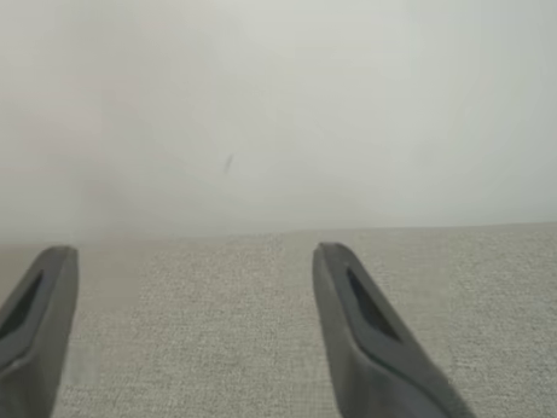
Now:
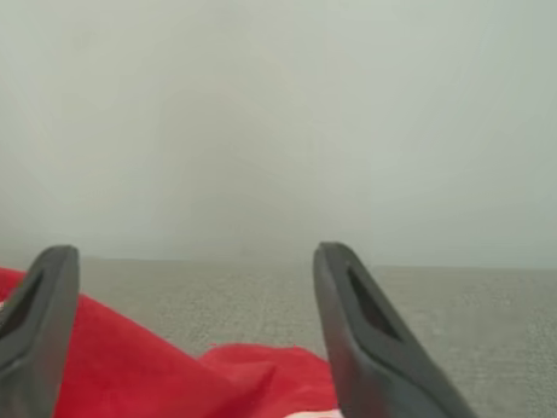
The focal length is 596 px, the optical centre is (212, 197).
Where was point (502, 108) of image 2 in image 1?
[339, 84]
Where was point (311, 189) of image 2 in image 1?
[176, 167]
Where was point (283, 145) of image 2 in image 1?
[147, 127]
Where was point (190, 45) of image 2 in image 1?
[49, 33]
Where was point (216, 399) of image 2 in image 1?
hidden
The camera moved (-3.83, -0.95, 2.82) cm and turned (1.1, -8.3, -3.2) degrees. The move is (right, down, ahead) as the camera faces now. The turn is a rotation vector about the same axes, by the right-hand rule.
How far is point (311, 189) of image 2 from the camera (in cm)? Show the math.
Same point in image 1: (176, 167)
Lens distortion: small
Without the rotation = (176, 167) rotated by (-1.1, 8.3, 3.2) degrees = (264, 179)
Disparity in x = 264 − 311 = -47 px
Pixels from centre = 264 − 212 = 52 px
Depth = (focal length × move right − pixels from centre × move ahead) / disparity = (596 × (-3.83) − 52 × 2.82) / (-47) = (-2282.68 − 146.64) / (-47) = -2429.32 / (-47) = 51.7 cm
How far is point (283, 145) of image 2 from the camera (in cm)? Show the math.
Same point in image 1: (147, 127)
Lens distortion: small
Without the rotation = (147, 127) rotated by (-1.1, 8.3, 3.2) degrees = (237, 138)
Disparity in x = 237 − 283 = -46 px
Pixels from centre = 237 − 212 = 25 px
Depth = (focal length × move right − pixels from centre × move ahead) / disparity = (596 × (-3.83) − 25 × 2.82) / (-46) = (-2282.68 − 70.5) / (-46) = -2353.18 / (-46) = 51.2 cm
